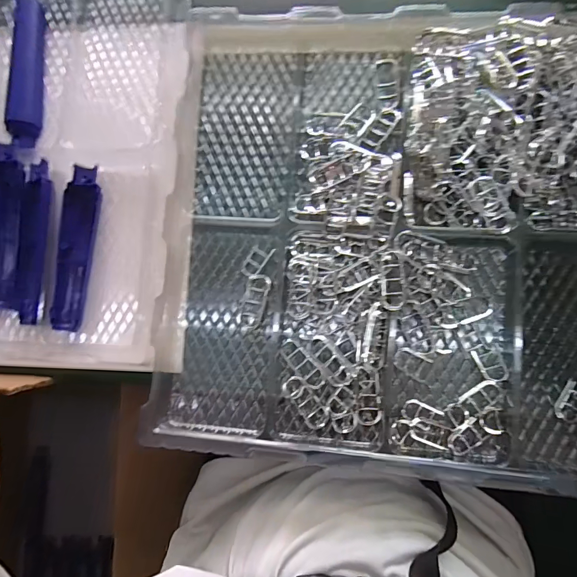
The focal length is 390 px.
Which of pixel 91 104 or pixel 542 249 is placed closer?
pixel 542 249

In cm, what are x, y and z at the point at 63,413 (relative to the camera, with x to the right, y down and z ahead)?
(-47.6, 26.5, 81.1)

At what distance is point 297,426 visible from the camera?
0.36 metres

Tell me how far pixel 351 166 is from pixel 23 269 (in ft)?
1.12

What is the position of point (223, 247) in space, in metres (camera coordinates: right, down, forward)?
(-0.066, -0.040, 0.399)

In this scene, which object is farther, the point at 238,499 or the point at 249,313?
the point at 238,499

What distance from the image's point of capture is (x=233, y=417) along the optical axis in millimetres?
367

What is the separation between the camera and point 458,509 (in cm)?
40.1

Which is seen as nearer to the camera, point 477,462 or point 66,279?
point 477,462

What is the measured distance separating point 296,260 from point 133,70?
0.921ft

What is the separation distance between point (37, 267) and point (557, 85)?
521 mm

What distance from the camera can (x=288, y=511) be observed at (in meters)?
0.36

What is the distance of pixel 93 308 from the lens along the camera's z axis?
40.1cm

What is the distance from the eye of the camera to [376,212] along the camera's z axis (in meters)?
0.36

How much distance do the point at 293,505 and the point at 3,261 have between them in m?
0.38

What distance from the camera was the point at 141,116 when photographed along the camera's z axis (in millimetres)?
424

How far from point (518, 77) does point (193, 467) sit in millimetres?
551

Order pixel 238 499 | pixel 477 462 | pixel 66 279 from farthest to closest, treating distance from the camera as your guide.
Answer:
pixel 238 499 → pixel 66 279 → pixel 477 462

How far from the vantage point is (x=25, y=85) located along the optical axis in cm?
44.8

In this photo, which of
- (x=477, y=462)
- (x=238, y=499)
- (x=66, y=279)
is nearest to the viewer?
(x=477, y=462)

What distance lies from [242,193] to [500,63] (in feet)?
0.87

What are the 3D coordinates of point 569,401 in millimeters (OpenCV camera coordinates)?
(243, 99, 335)

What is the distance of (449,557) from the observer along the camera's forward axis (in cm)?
31.6
